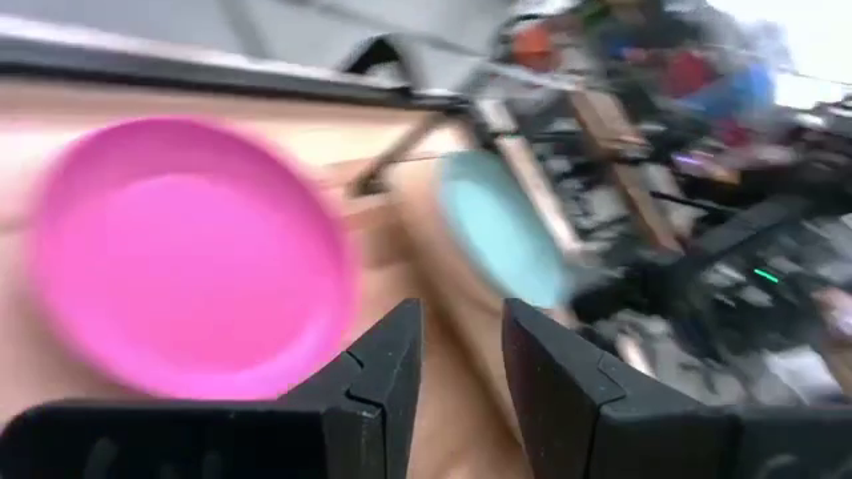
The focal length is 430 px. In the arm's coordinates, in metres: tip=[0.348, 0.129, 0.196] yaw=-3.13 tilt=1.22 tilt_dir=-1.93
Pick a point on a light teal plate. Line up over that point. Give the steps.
Light teal plate: at (498, 230)
Where the gripper would land: (169, 468)
Error right in the picture ≈ 0.218 m
Error up in the picture ≈ 0.258 m
Picture right, in the arm's axes = (cos(yaw), sin(yaw)) = (cos(-3.13), sin(-3.13)) = (-1.000, -0.012)
Picture up, in the arm's axes = (-sin(yaw), cos(yaw)) = (0.012, -1.000)
Move = error right × picture right + error up × picture up = 0.218 × (-1.000, -0.012) + 0.258 × (0.012, -1.000) = (-0.215, -0.261) m
Target = tip + move = (0.348, 0.129) + (-0.215, -0.261) = (0.133, -0.132) m
Distance to move = √((-0.215)² + (-0.261)²) = 0.338 m
Lined up before the move (within 0.02 m)? 0.338 ≥ 0.02, so no
